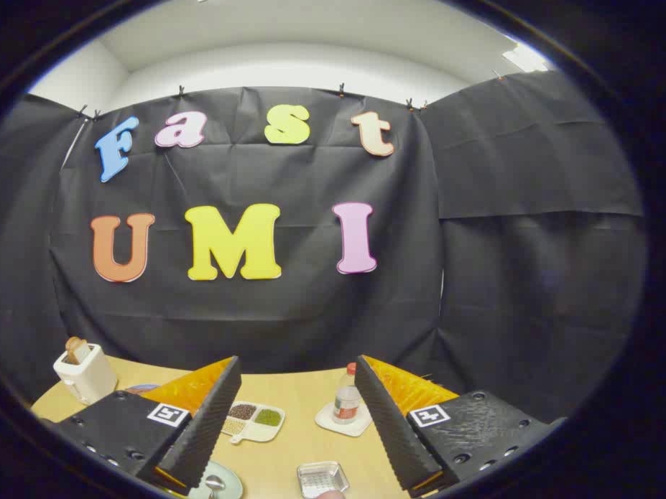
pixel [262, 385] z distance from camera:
588 mm
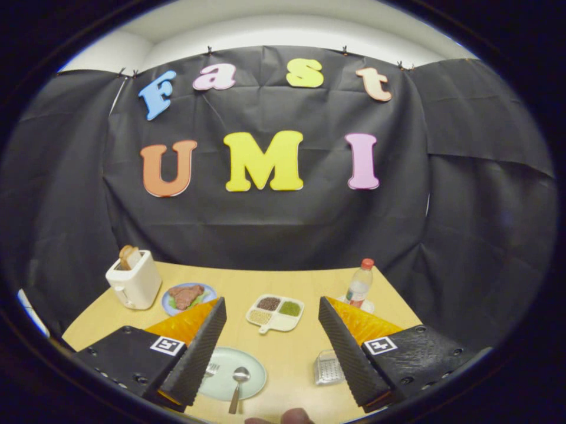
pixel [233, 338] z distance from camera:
383 mm
